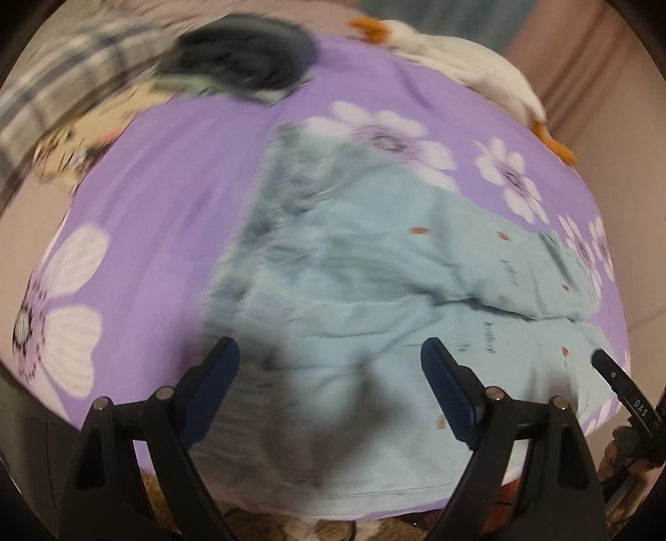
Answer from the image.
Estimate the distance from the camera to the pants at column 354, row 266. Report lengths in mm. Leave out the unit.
187
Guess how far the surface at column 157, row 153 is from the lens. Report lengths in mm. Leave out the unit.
205
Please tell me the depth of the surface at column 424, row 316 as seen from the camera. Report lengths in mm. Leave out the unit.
192
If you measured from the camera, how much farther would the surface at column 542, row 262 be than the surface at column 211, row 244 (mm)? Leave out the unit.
108
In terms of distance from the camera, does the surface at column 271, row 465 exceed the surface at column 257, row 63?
No
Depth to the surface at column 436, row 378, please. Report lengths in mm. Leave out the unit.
92
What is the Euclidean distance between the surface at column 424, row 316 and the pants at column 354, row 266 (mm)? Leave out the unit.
69
